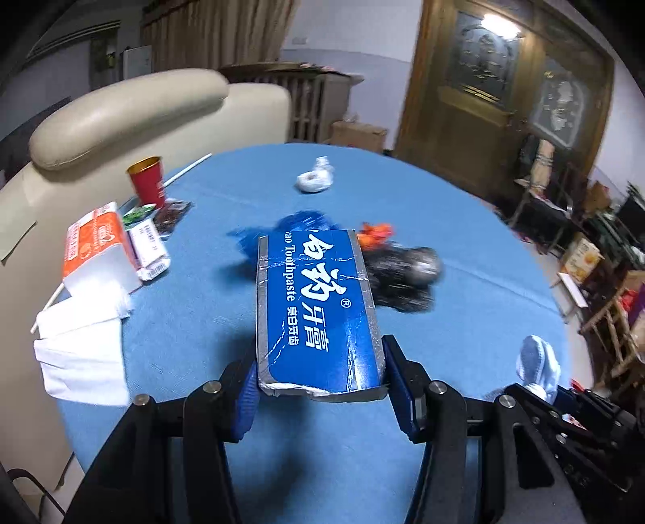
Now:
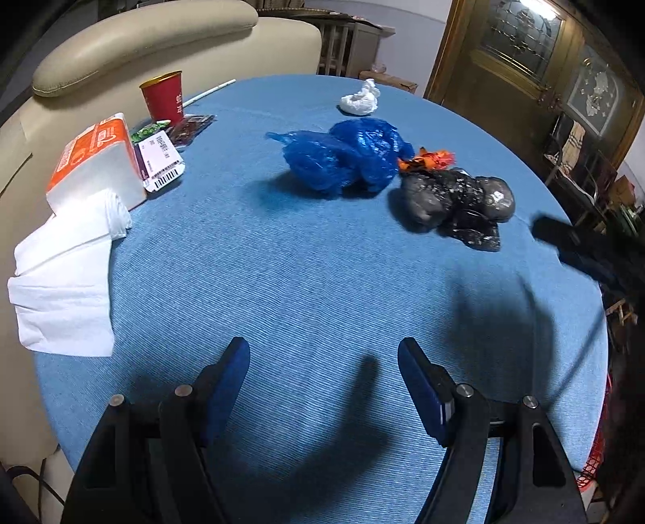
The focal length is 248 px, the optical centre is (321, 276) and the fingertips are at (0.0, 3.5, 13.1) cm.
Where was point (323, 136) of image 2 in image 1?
[271, 230]
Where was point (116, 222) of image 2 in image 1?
[122, 307]
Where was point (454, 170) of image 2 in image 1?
[388, 244]
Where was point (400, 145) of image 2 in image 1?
[328, 228]
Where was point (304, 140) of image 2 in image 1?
[255, 236]
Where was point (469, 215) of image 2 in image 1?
[395, 288]
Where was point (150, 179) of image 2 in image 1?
[144, 270]
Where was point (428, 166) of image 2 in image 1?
[364, 244]
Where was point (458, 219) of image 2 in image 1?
[386, 292]
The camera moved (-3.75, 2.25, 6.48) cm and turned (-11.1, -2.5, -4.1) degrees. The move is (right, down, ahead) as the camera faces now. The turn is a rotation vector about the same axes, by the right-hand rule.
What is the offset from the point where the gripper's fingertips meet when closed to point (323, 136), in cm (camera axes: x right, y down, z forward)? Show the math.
In image 1: (271, 230)
Lens distortion: too large to triangulate
Depth ≈ 17.0 cm
Right of the camera ≈ 0.2 cm
Down from the camera ≈ -10.8 cm
From the fingertips = (right, down, depth) - fingertips = (0.2, -10.8, 17.0) - (0.0, 3.5, 13.1) = (0.2, -14.3, 3.9) cm
Is that point where the fingertips would close? no
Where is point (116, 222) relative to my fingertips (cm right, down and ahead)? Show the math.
In image 1: (122, 307)
Lens distortion: too large to triangulate
Depth ≈ 14.2 cm
Right of the camera ≈ -16.1 cm
Down from the camera ≈ -4.3 cm
From the fingertips = (right, down, depth) - fingertips = (-16.1, -4.3, 14.2) - (0.0, 3.5, 13.1) = (-16.1, -7.8, 1.1) cm
Is that point where the fingertips would close? no
